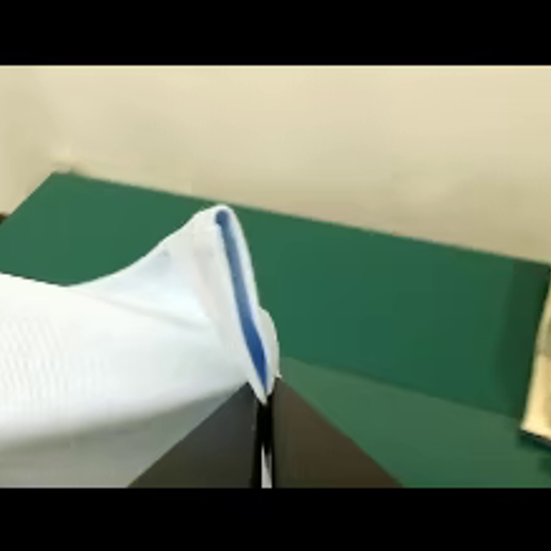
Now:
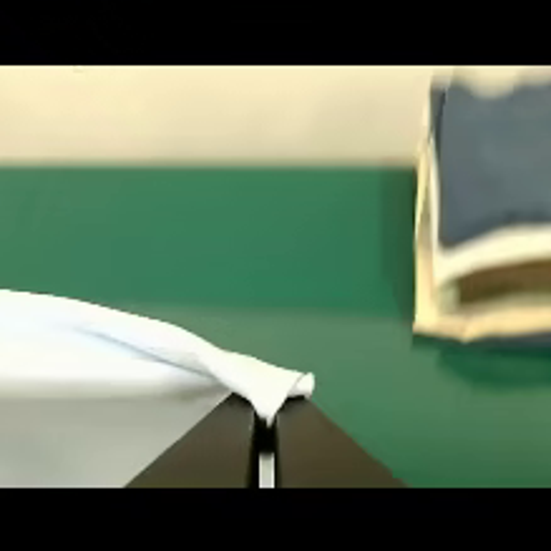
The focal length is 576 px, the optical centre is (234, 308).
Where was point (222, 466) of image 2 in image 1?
on the gripper
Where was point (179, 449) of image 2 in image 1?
on the gripper
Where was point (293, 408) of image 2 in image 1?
on the gripper
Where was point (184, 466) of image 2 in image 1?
on the gripper
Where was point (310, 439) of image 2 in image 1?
on the gripper
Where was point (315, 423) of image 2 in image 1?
on the gripper
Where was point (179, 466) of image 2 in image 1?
on the gripper
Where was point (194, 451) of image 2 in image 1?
on the gripper
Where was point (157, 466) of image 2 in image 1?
on the gripper
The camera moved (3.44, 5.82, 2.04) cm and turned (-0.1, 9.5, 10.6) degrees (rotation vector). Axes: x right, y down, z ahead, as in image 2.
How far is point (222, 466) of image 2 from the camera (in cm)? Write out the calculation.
Same point in image 1: it moves with the camera, so can't triangulate
Depth by eye ~ 11.2 cm
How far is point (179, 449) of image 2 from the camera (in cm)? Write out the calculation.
Same point in image 1: it moves with the camera, so can't triangulate
Depth by eye ~ 12.0 cm
